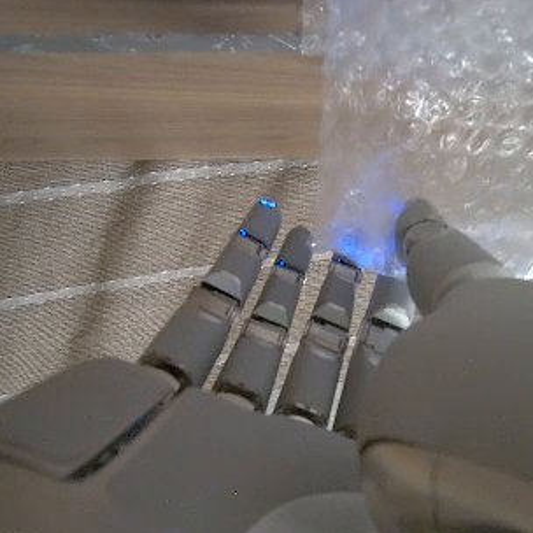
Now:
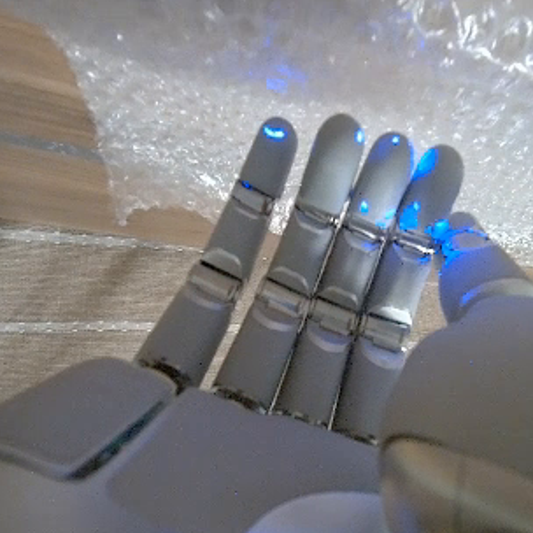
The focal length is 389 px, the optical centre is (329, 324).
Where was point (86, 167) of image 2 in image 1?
[255, 67]
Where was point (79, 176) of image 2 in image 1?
[243, 84]
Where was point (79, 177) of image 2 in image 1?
[242, 87]
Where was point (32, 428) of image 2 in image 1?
on the gripper
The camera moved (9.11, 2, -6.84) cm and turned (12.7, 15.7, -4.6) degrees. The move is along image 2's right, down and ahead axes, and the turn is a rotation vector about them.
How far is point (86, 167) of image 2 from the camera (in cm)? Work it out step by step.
In image 1: (255, 67)
Lens distortion: small, but non-square pixels can throw off triangulation
Estimated depth ≈ 30.6 cm
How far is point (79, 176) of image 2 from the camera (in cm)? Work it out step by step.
In image 1: (243, 84)
Lens distortion: small, but non-square pixels can throw off triangulation
Estimated depth ≈ 32.5 cm
